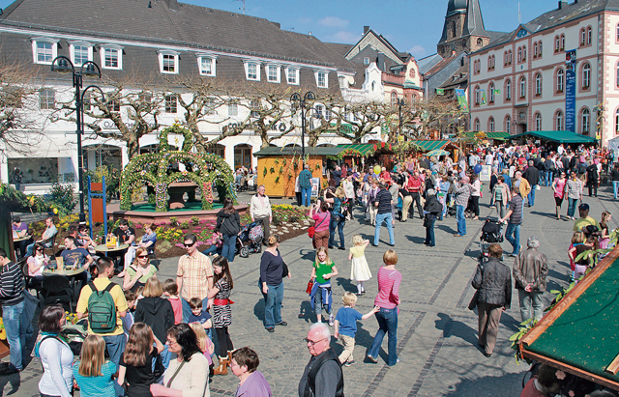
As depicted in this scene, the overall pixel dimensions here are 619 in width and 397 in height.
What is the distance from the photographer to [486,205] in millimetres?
19953

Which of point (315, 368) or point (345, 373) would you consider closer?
point (315, 368)

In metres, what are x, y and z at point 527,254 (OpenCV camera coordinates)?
(3.31, 0.85, 7.32)

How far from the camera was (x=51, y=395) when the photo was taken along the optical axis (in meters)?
4.99

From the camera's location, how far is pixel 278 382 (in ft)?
19.8

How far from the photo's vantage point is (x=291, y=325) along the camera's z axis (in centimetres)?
794

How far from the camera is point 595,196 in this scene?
2148 centimetres

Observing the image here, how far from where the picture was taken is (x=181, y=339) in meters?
4.38

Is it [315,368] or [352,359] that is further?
[352,359]

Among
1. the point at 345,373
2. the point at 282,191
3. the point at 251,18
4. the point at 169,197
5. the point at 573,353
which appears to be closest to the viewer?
the point at 573,353

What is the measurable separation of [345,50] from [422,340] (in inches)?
2500

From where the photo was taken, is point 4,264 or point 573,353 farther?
point 4,264

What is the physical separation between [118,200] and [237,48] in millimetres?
18851

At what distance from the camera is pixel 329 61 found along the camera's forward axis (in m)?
46.7

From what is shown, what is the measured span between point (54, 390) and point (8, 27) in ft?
99.2

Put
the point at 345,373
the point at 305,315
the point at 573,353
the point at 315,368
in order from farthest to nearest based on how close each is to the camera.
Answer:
1. the point at 305,315
2. the point at 345,373
3. the point at 315,368
4. the point at 573,353

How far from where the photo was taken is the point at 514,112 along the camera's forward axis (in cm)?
5150

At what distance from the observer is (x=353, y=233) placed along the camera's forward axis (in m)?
15.4

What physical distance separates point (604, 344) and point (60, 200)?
64.8ft

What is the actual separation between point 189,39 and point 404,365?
111 ft

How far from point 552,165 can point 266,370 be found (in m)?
23.8

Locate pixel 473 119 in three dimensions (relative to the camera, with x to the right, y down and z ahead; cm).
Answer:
(1986, -961, 5844)

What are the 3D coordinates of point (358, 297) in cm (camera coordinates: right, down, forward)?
(94, 189, 924)
